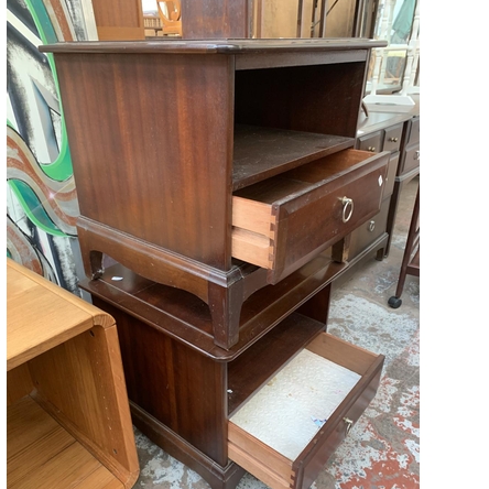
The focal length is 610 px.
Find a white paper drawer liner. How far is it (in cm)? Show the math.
Pixel: (295, 403)
Endpoints: (254, 436), (343, 367)
Apparent span = sqrt((343 - 254)^2 + (436 - 367)^2) = 113 px
Real span: about 34.0 cm
Depth = focal length * real span / apparent span = 610 * 34.0 / 113 = 183.5 cm
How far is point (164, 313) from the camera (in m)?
1.68
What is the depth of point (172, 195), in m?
1.47
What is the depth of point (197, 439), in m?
1.80
